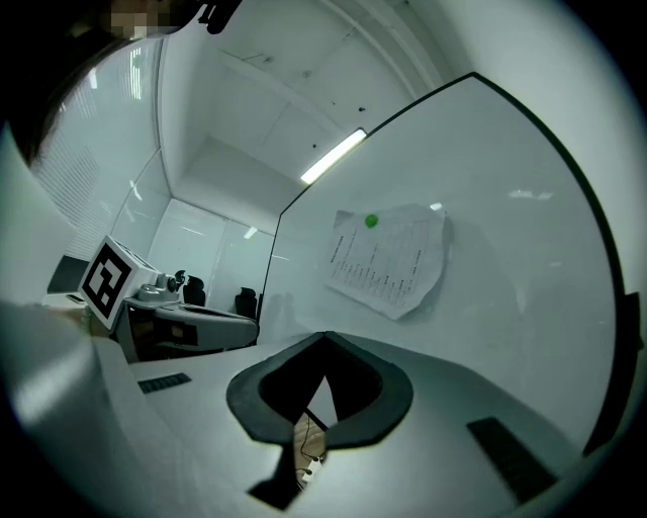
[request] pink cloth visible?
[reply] no
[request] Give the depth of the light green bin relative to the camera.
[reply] This photo doesn't show any light green bin.
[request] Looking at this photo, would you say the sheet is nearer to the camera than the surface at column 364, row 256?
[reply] yes
